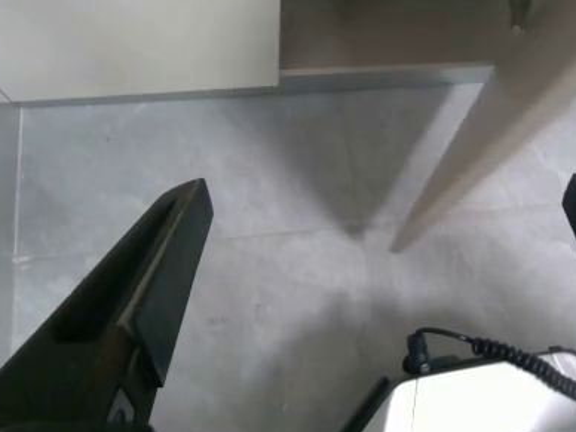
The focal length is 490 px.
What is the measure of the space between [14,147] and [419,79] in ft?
2.265

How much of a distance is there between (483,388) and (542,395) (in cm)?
7.5

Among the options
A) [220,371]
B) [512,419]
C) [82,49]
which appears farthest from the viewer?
[220,371]

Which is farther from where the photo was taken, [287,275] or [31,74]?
[287,275]

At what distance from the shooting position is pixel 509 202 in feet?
2.875

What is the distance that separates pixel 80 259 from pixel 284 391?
15.07 inches

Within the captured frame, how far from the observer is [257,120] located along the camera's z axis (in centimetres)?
88.9

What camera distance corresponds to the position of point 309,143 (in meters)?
0.886

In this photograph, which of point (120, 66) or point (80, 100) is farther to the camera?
point (80, 100)

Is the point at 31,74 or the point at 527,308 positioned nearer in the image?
the point at 31,74

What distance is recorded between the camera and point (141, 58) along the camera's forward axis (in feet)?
2.244

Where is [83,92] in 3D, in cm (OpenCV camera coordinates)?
(-29.0, -17.8, 74.3)

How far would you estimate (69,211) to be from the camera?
0.836 metres

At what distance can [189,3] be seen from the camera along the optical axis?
0.594m

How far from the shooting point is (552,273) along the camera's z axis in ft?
2.754

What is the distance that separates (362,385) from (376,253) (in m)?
0.220

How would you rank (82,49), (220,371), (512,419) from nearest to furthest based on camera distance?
(512,419) → (82,49) → (220,371)

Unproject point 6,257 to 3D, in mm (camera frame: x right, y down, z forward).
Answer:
(-418, 62, 793)

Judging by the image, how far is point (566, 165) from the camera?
904 mm

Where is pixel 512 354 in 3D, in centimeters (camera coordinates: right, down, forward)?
(27.1, 16.7, 55.6)

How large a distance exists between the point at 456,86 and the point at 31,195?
0.781 m

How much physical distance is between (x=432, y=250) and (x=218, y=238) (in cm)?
37.0

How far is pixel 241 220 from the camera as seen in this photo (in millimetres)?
848
